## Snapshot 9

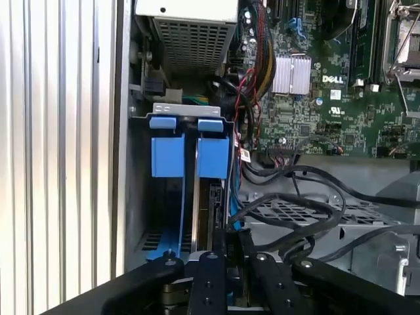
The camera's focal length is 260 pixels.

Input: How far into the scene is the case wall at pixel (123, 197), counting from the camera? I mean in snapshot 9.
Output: Close to 16.3 cm.
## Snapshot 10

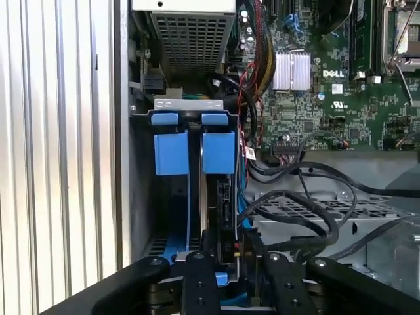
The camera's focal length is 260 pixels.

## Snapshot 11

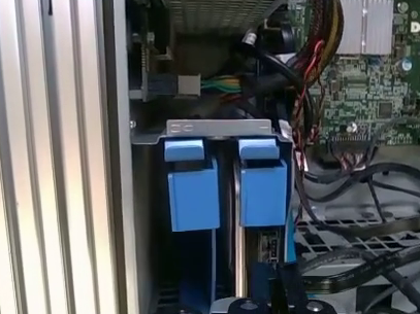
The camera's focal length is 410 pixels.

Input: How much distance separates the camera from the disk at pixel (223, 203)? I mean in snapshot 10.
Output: 17.5 cm from the camera.
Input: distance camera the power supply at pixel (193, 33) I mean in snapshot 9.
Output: I'd say 17.6 cm.
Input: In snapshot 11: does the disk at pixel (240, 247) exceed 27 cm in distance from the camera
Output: No
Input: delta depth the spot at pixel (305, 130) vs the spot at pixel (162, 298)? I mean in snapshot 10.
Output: I'd say 21.1 cm.
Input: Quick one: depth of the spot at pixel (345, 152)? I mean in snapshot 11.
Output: I'd say 31.3 cm.
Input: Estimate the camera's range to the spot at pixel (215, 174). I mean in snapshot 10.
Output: Around 17.4 cm.
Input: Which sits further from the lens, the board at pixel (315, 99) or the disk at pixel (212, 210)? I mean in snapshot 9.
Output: The board is farther.
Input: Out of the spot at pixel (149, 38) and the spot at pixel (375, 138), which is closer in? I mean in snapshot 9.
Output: Should be the spot at pixel (149, 38).
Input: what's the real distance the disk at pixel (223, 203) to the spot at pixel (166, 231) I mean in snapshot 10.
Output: About 11.6 cm.
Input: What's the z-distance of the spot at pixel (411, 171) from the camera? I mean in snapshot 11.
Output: Maybe 33.0 cm.
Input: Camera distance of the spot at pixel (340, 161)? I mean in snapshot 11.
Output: I'd say 31.2 cm.
